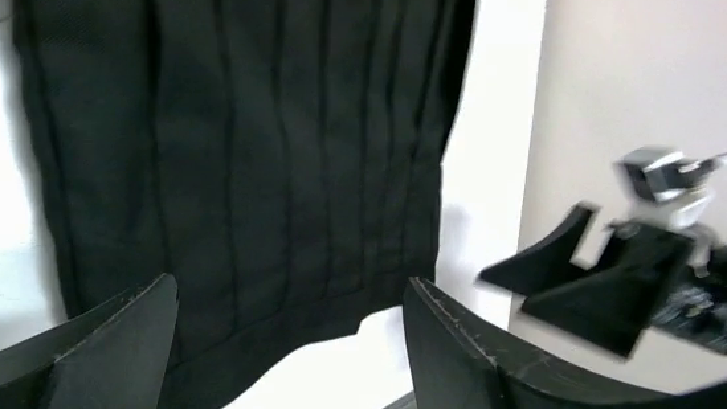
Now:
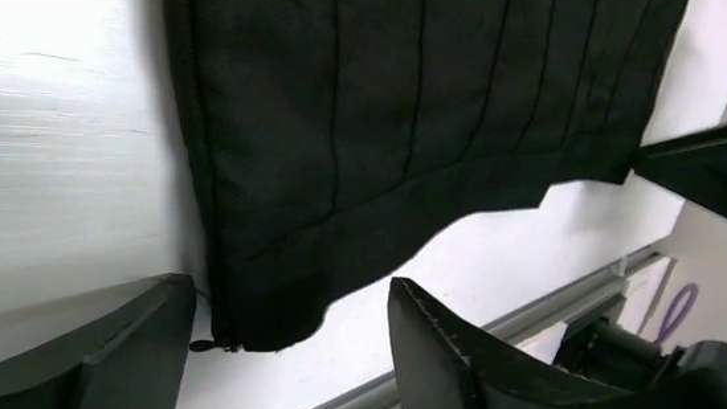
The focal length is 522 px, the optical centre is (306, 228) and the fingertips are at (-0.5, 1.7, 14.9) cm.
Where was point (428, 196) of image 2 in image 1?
[257, 341]
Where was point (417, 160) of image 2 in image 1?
[243, 317]
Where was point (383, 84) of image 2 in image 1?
[205, 274]
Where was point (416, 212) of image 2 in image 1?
[249, 353]
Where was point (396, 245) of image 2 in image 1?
[237, 379]
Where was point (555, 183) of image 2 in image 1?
[371, 312]
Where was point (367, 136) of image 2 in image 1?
[199, 309]
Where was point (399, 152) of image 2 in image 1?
[226, 315]
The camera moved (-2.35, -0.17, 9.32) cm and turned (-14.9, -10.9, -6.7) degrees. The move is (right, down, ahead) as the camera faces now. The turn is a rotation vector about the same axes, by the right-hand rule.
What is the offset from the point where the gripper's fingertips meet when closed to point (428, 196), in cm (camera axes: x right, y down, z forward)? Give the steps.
Match in image 1: (257, 341)
Lens distortion: small
Without the rotation = (257, 341) rotated by (14.9, 10.9, 6.7) degrees = (352, 203)
Parallax in x = 352 - 428 = -76 px
Pixels from centre = 352 - 306 = 46 px
Depth = (focal length * move right - pixels from centre * move ahead) / parallax = (522 * (-2.35) - 46 * 9.32) / (-76) = (-1226.7 - 428.72) / (-76) = -1655.42 / (-76) = 21.8 cm
Right of the camera = (x - centre x) * depth / focal length = (428 - 306) * 21.8 / 522 = 5.1 cm
Down from the camera = (y - centre y) * depth / focal length = (196 - 228) * 21.8 / 522 = -1.3 cm
From the fingertips = (right, down, depth) - fingertips = (5.1, -1.3, 21.8) - (-0.5, 1.7, 14.9) = (5.6, -3.0, 6.9) cm
Would the fingertips close on that exact spot? no
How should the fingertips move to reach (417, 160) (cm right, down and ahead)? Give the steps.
Match in image 1: (243, 317)
Lens distortion: small
Without the rotation = (243, 317) rotated by (14.9, 10.9, 6.7) degrees = (341, 178)
Parallax in x = 341 - 417 = -76 px
Pixels from centre = 341 - 306 = 35 px
Depth = (focal length * move right - pixels from centre * move ahead) / parallax = (522 * (-2.35) - 35 * 9.32) / (-76) = (-1226.7 - 326.2) / (-76) = -1552.9 / (-76) = 20.4 cm
Right of the camera = (x - centre x) * depth / focal length = (417 - 306) * 20.4 / 522 = 4.3 cm
Down from the camera = (y - centre y) * depth / focal length = (160 - 228) * 20.4 / 522 = -2.7 cm
From the fingertips = (right, down, depth) - fingertips = (4.3, -2.7, 20.4) - (-0.5, 1.7, 14.9) = (4.8, -4.4, 5.5) cm
Would the fingertips close on that exact spot? no
